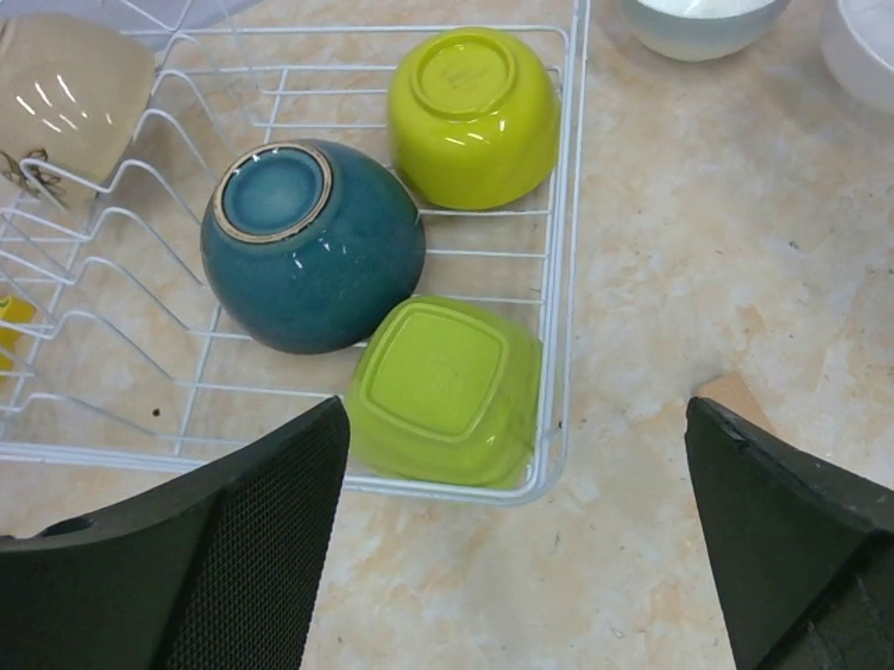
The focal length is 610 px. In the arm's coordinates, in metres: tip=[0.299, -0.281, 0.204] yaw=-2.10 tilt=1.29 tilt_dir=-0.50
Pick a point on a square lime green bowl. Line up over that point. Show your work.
Square lime green bowl: pixel (443, 391)
Going straight down, the gripper lands at: (552, 514)
Offset right in the image ≈ -0.045 m
Offset up in the image ≈ 0.045 m
Image right, in the arm's axes = (cos(yaw), sin(yaw)) = (cos(-2.10), sin(-2.10)) = (-0.505, -0.863)
Image up, in the arm's axes = (-sin(yaw), cos(yaw)) = (0.863, -0.505)
Move = offset right * image right + offset up * image up = -0.045 * (-0.505, -0.863) + 0.045 * (0.863, -0.505) = (0.062, 0.016) m
Target = tip + move = (0.299, -0.281) + (0.062, 0.016) = (0.361, -0.265) m
Distance to move = sqrt(0.062^2 + 0.016^2) = 0.064 m
Lined up already (within 0.02 m)? 0.064 >= 0.02, so no
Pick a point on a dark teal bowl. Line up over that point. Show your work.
Dark teal bowl: pixel (312, 219)
Going straight down, the gripper lands at: (552, 514)
Offset right in the image ≈ -0.107 m
Offset up in the image ≈ 0.123 m
Image right, in the arm's axes = (cos(yaw), sin(yaw)) = (cos(-2.10), sin(-2.10)) = (-0.505, -0.863)
Image up, in the arm's axes = (-sin(yaw), cos(yaw)) = (0.863, -0.505)
Move = offset right * image right + offset up * image up = -0.107 * (-0.505, -0.863) + 0.123 * (0.863, -0.505) = (0.160, 0.030) m
Target = tip + move = (0.299, -0.281) + (0.160, 0.030) = (0.459, -0.251) m
Distance to move = sqrt(0.160^2 + 0.030^2) = 0.163 m
Lined up already (within 0.02 m)? 0.163 >= 0.02, so no
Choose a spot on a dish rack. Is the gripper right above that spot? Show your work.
Dish rack: pixel (143, 390)
Going straight down, the gripper lands at: (552, 514)
Offset right in the image ≈ -0.250 m
Offset up in the image ≈ 0.074 m
Image right, in the arm's axes = (cos(yaw), sin(yaw)) = (cos(-2.10), sin(-2.10)) = (-0.505, -0.863)
Image up, in the arm's axes = (-sin(yaw), cos(yaw)) = (0.863, -0.505)
Move = offset right * image right + offset up * image up = -0.250 * (-0.505, -0.863) + 0.074 * (0.863, -0.505) = (0.190, 0.178) m
Target = tip + move = (0.299, -0.281) + (0.190, 0.178) = (0.489, -0.103) m
Distance to move = sqrt(0.190^2 + 0.178^2) = 0.260 m
Lined up (within 0.02 m)? 0.260 >= 0.02, so no
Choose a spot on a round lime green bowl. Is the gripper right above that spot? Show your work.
Round lime green bowl: pixel (471, 94)
Going straight down, the gripper lands at: (552, 514)
Offset right in the image ≈ -0.036 m
Offset up in the image ≈ 0.213 m
Image right, in the arm's axes = (cos(yaw), sin(yaw)) = (cos(-2.10), sin(-2.10)) = (-0.505, -0.863)
Image up, in the arm's axes = (-sin(yaw), cos(yaw)) = (0.863, -0.505)
Move = offset right * image right + offset up * image up = -0.036 * (-0.505, -0.863) + 0.213 * (0.863, -0.505) = (0.202, -0.076) m
Target = tip + move = (0.299, -0.281) + (0.202, -0.076) = (0.501, -0.357) m
Distance to move = sqrt(0.202^2 + (-0.076)^2) = 0.216 m
Lined up (within 0.02 m)? 0.216 >= 0.02, so no
